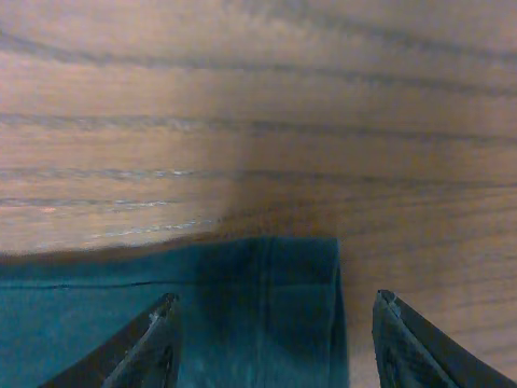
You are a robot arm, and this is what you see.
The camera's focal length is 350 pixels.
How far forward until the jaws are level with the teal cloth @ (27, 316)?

1.4 centimeters ahead.

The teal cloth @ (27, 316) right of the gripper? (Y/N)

N

